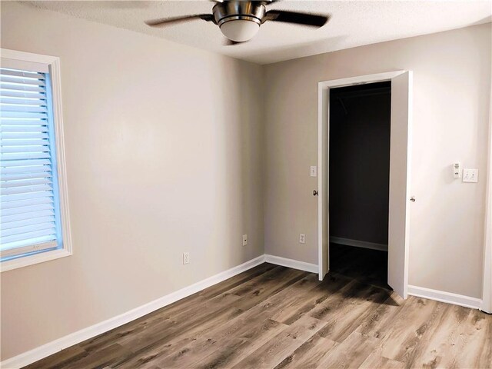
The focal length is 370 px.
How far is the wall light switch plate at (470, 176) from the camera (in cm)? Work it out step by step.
Edge pixels: (462, 175), (478, 175)
Actual size ≈ 13.5 cm
Size in pixels = 478 − 462 = 16 px
Distance = focal length × actual size ÷ size in pixels = 370 × 13.5 ÷ 16 = 312.2 cm
